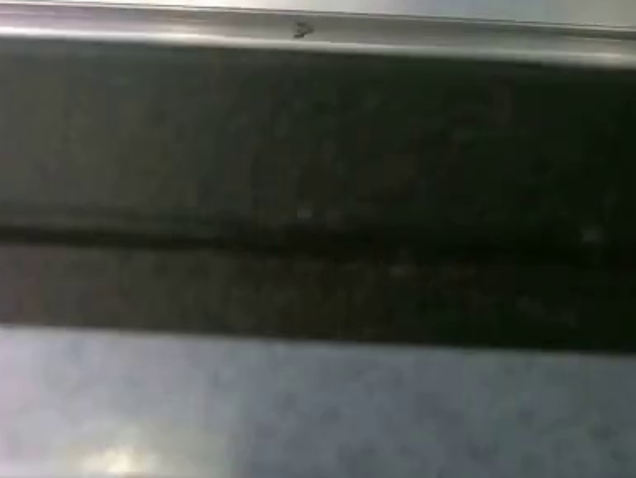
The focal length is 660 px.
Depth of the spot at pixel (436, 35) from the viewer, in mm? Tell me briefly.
The spot at pixel (436, 35) is at a depth of 207mm.
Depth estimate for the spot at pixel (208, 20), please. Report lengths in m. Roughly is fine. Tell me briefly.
The distance from the camera to the spot at pixel (208, 20) is 0.21m.
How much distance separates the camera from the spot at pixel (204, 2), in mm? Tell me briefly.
Along the camera's viewing axis, the spot at pixel (204, 2) is 210mm out.
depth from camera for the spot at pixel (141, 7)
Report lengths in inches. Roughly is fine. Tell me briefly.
The spot at pixel (141, 7) appears at a camera distance of 8in.
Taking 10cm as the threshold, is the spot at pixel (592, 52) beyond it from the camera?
Yes.
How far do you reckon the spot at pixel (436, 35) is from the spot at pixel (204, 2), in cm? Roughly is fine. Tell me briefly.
As the crow flies, the spot at pixel (436, 35) to the spot at pixel (204, 2) is 8cm.
